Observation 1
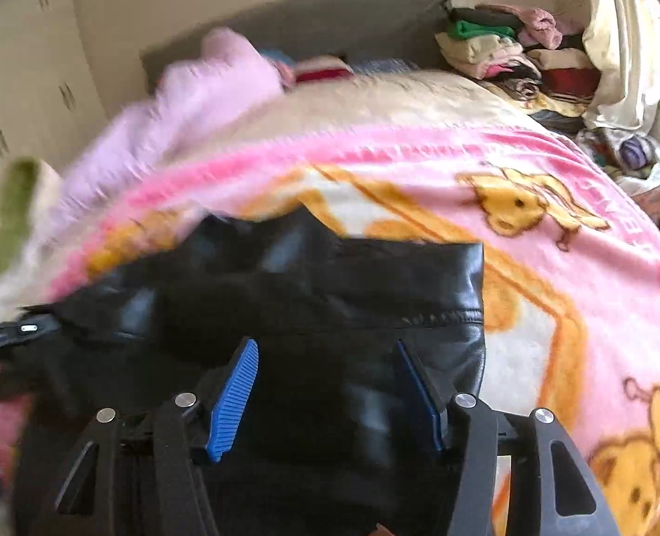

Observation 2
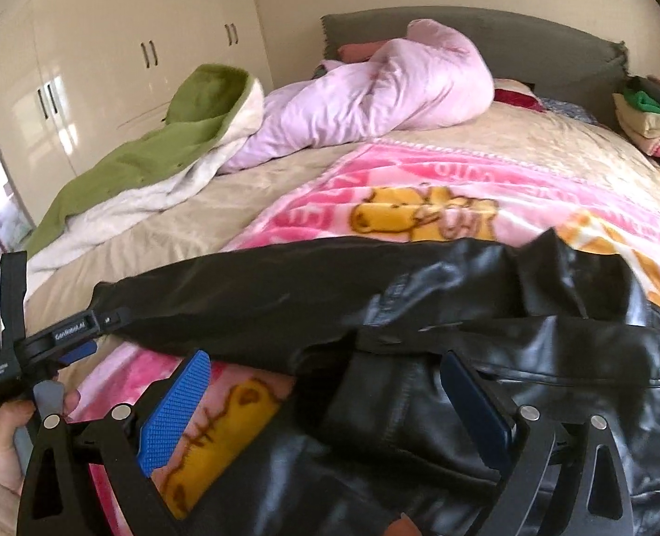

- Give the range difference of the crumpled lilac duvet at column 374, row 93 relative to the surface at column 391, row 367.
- Looks like 48.0 cm.
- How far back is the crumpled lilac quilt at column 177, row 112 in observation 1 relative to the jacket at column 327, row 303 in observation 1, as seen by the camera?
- That's about 45.6 cm.
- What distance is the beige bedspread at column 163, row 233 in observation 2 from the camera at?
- 48.9 cm or so.
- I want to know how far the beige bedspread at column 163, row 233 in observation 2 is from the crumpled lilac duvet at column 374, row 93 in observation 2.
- Close to 61.8 cm.
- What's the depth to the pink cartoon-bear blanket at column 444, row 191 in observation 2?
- Depth: 41.4 cm.
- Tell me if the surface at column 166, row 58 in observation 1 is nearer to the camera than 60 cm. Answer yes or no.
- No.
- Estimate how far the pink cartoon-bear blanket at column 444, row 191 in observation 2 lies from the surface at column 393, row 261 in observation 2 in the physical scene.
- Approximately 22.1 cm.
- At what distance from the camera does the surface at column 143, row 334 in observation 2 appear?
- The surface at column 143, row 334 in observation 2 sits about 26.6 cm away.
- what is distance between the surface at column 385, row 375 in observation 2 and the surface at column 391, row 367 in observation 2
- 0.7 cm or so.
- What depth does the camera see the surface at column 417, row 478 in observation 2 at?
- Around 14.2 cm.
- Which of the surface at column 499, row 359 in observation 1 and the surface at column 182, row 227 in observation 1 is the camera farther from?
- The surface at column 182, row 227 in observation 1 is further away.
